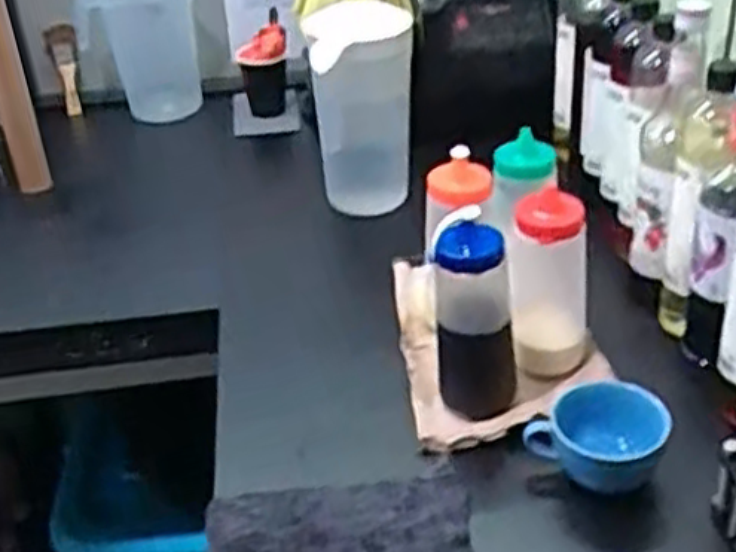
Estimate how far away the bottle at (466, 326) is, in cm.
88.4
